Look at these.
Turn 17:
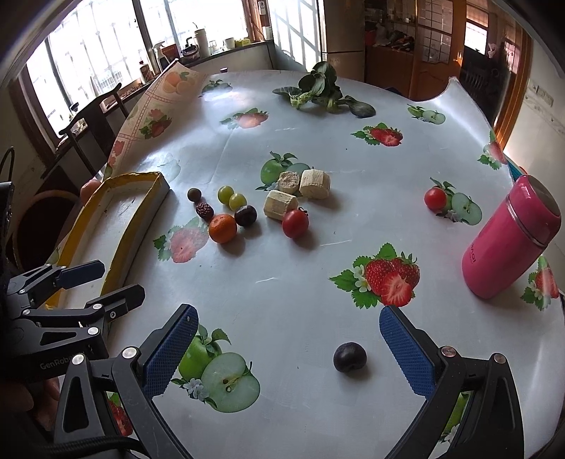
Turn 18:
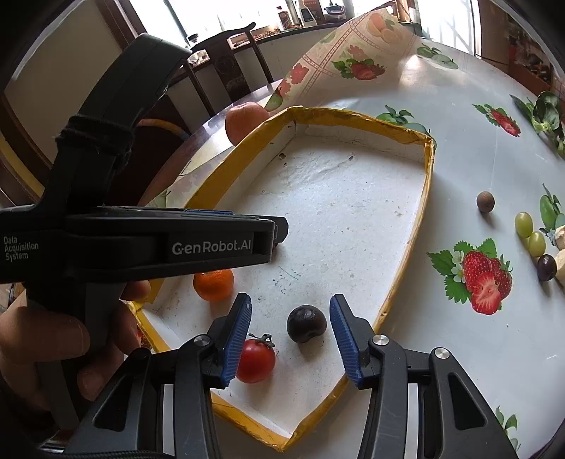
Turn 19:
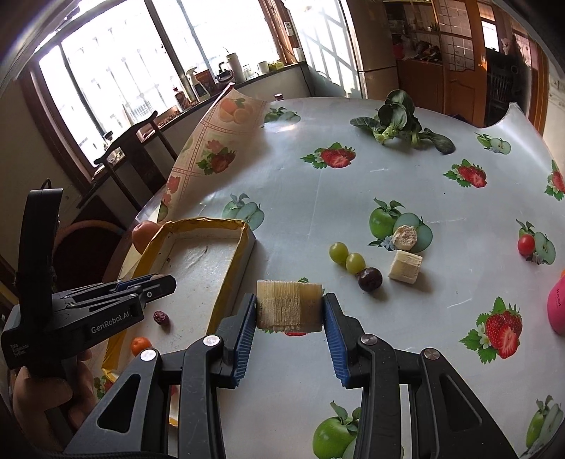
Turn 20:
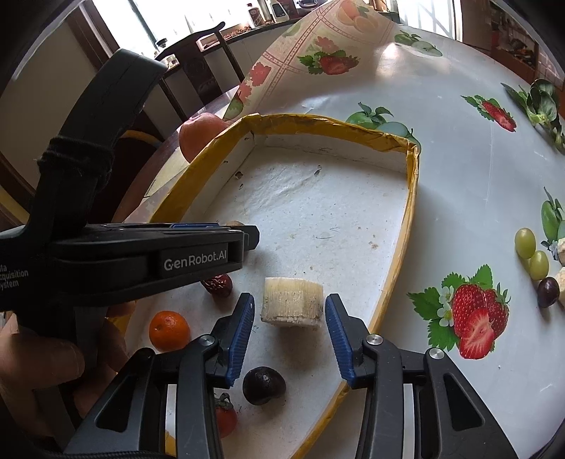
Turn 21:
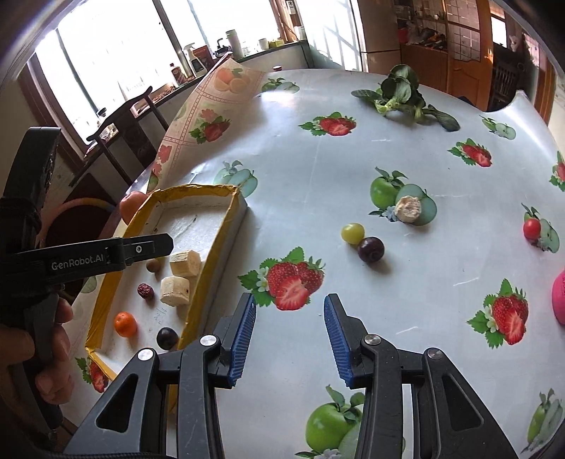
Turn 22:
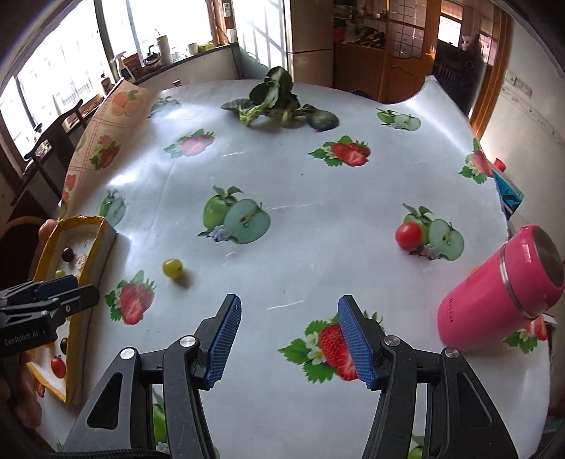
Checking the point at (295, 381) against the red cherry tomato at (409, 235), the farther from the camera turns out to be the red cherry tomato at (409, 235).
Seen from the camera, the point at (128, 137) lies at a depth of 34.9 centimetres.
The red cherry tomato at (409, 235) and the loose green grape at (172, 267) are 26.3 centimetres apart.
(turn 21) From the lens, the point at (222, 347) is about 7.5 centimetres away.
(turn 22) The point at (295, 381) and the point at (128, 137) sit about 54.4 centimetres from each other.
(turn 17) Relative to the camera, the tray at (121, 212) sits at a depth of 32.6 centimetres.
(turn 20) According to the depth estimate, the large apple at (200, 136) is 22.6 centimetres from the camera.
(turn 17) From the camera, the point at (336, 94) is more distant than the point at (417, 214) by 11.5 centimetres.
